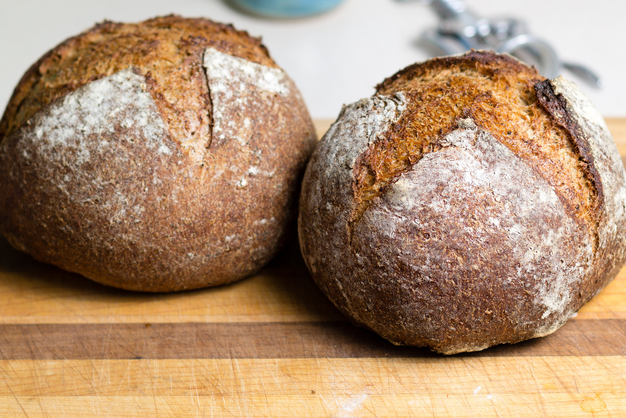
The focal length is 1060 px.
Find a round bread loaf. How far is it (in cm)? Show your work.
Position in the image: (464, 205)
Edges: (298, 234), (625, 176)
Size in the image = √((625 - 298)² + (234 - 176)²) = 332 px
Real size ≈ 16.5 cm
Depth = focal length · real size / size in the image = 1060 · 16.5 / 332 = 52.7 cm
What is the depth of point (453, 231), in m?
0.51
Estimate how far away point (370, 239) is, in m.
0.52
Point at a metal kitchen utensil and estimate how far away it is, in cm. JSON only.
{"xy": [481, 29], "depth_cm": 76.9}
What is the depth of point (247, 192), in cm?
56.0
